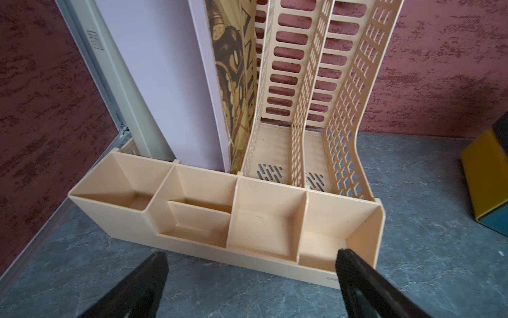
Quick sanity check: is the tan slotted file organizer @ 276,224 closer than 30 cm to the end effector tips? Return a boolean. True
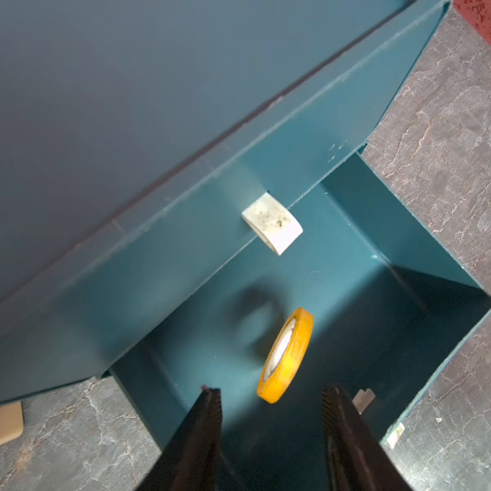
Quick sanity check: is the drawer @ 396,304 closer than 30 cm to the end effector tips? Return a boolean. True
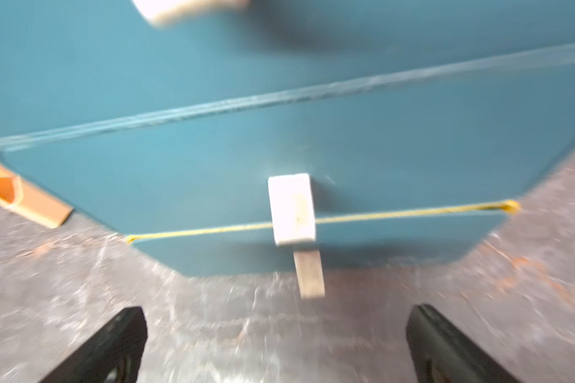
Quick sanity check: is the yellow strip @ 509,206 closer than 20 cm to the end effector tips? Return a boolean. True
